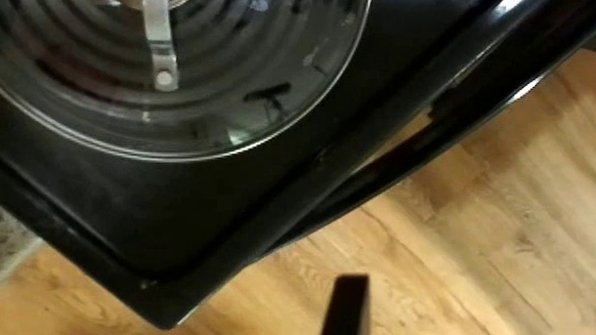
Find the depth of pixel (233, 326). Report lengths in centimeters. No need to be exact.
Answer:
Approx. 143 cm
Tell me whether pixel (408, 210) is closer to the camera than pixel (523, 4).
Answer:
No
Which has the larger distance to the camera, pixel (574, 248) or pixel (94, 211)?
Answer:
Pixel (574, 248)
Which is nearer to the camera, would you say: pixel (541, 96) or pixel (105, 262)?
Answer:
Pixel (105, 262)
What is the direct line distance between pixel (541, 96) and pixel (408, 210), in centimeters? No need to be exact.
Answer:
Approx. 35 cm
